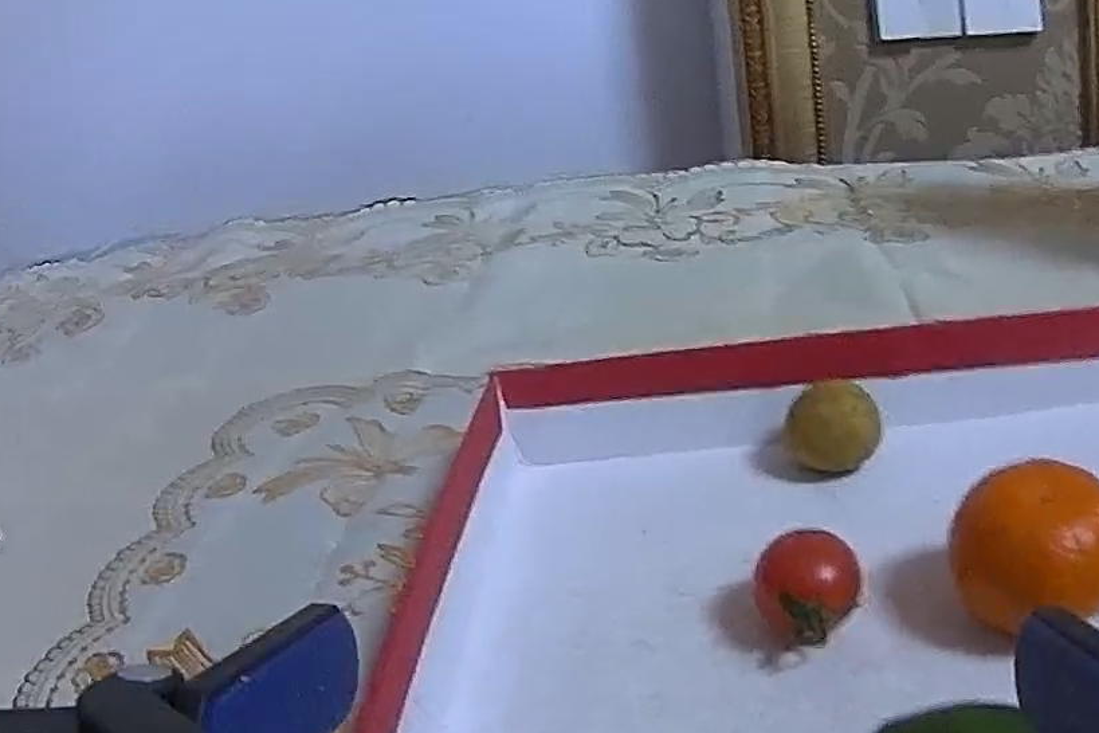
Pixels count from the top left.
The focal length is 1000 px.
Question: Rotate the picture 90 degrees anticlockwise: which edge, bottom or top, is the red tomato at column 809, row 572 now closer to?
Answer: top

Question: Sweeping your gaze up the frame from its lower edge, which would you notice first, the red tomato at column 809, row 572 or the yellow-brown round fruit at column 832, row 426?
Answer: the red tomato

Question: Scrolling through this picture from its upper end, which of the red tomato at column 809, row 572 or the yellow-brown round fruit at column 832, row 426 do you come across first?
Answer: the yellow-brown round fruit

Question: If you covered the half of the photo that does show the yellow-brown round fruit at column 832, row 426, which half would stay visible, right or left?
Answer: left

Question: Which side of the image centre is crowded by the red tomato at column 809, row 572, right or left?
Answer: right

